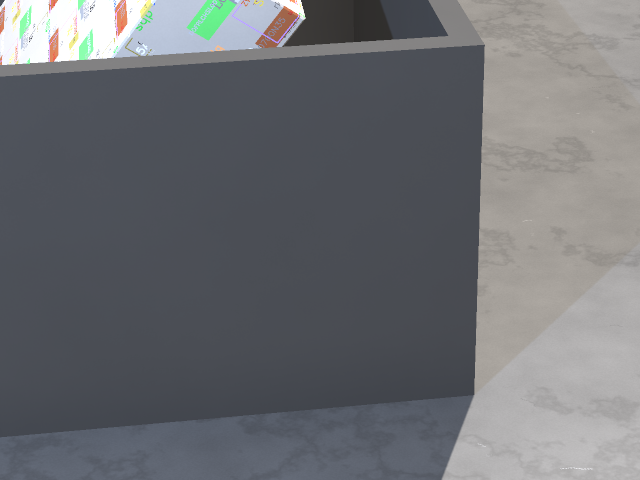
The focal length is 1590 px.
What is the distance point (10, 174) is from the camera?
64.4 centimetres

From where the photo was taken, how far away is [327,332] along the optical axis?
0.698 meters

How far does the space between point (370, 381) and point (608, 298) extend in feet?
0.504

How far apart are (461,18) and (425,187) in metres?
0.073

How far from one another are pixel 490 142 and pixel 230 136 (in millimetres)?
350

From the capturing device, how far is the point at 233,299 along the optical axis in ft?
2.246

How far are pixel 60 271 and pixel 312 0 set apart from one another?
32.1 centimetres

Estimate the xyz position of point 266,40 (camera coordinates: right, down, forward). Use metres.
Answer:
(-0.023, -0.084, 0.669)

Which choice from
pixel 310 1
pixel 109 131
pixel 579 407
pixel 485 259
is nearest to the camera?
pixel 109 131

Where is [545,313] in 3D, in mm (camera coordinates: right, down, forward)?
(112, 36, 787)

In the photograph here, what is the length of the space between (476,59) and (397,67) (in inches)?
1.29

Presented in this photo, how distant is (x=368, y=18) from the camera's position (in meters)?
0.878

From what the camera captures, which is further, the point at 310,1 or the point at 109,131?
the point at 310,1

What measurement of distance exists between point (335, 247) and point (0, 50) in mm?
250

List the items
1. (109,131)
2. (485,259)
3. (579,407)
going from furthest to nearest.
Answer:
1. (485,259)
2. (579,407)
3. (109,131)

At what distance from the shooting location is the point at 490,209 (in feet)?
2.917

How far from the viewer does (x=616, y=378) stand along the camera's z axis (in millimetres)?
734

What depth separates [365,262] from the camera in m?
0.684

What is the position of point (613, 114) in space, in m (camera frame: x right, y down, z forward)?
(0.186, -0.079, 1.003)

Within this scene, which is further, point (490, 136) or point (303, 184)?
point (490, 136)

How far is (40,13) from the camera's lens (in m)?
0.793

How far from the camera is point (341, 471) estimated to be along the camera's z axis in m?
0.674
